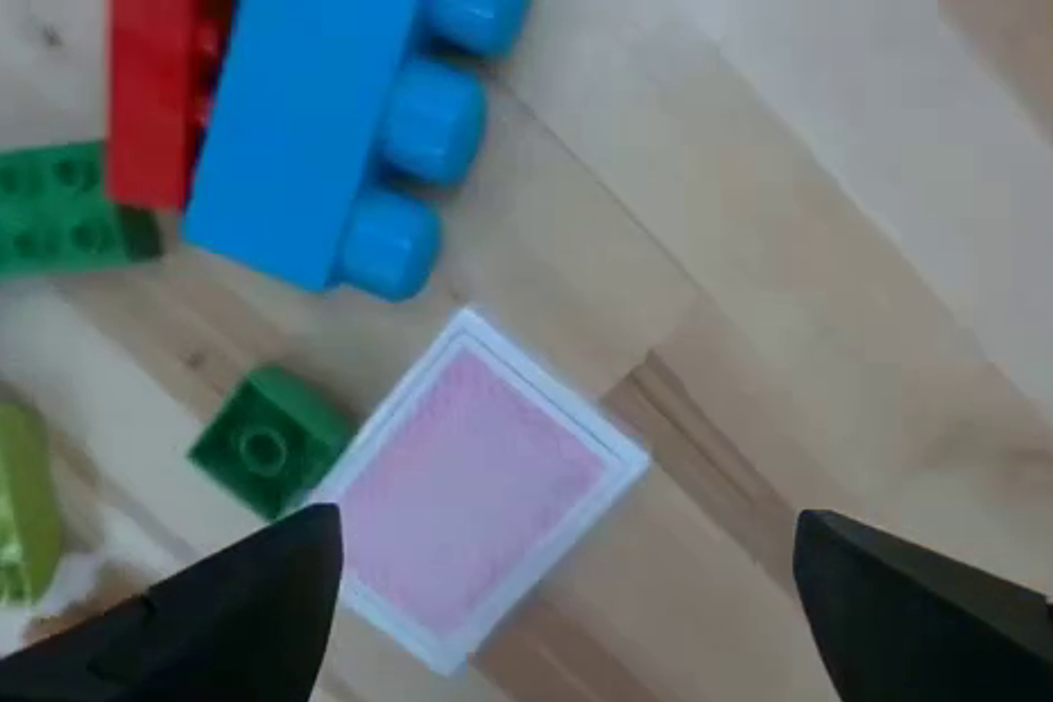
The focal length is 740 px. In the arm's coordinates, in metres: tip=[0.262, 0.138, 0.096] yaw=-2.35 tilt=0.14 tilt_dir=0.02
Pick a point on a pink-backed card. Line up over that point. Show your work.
Pink-backed card: at (465, 492)
Where the gripper would land: (576, 393)
Offset right in the picture: about -0.030 m
Offset up in the picture: about -0.030 m
Picture right, in the arm's axes = (cos(yaw), sin(yaw)) = (cos(-2.35), sin(-2.35)) = (-0.703, -0.711)
Picture up, in the arm's axes = (-sin(yaw), cos(yaw)) = (0.711, -0.703)
Move = offset right * picture right + offset up * picture up = -0.030 * (-0.703, -0.711) + (-0.030) * (0.711, -0.703) = (0.000, 0.042) m
New position = tip + move = (0.262, 0.138) + (0.000, 0.042) = (0.262, 0.180) m
Length of the move = sqrt(0.000^2 + 0.042^2) = 0.042 m
Lined up to begin with (within 0.02 m)? 0.042 >= 0.02, so no
